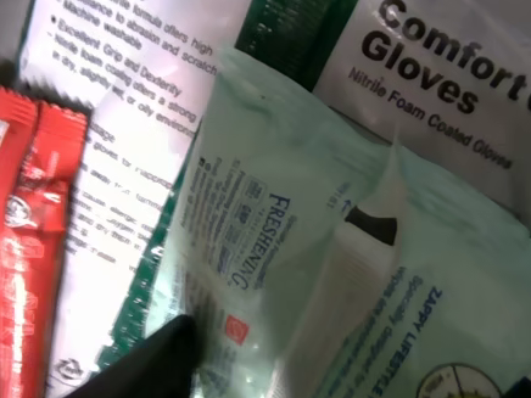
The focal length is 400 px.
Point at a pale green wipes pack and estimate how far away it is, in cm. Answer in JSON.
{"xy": [379, 300], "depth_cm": 7.0}
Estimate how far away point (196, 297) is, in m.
0.088
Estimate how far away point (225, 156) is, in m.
0.082
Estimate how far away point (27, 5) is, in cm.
9.4
